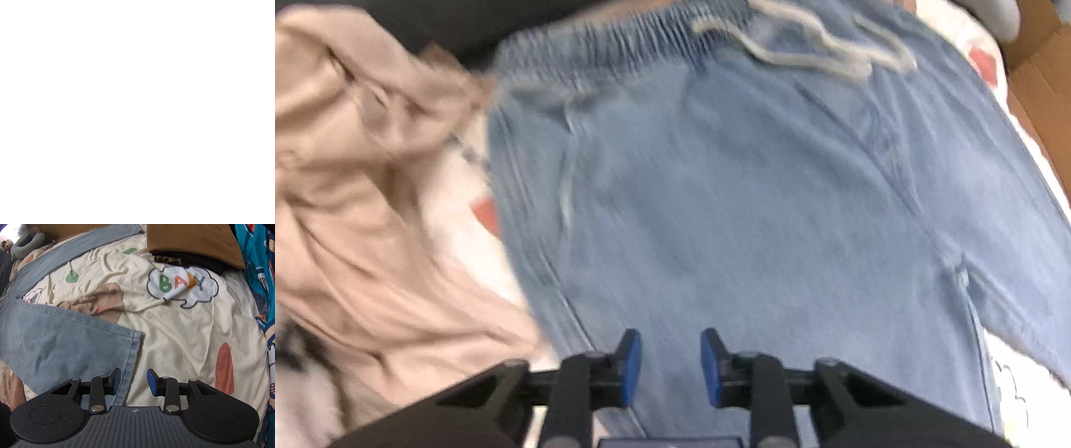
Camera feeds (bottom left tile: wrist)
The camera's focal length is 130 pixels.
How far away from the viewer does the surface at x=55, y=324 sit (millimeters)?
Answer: 291 mm.
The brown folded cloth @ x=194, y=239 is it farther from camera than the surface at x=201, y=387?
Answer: Yes.
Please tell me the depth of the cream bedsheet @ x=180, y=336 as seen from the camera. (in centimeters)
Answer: 23.3 cm.
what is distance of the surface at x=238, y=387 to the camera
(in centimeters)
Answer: 18.3 cm.
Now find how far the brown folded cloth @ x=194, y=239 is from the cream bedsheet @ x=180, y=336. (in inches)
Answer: 10.2 in.
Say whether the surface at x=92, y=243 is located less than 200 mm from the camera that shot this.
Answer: No.
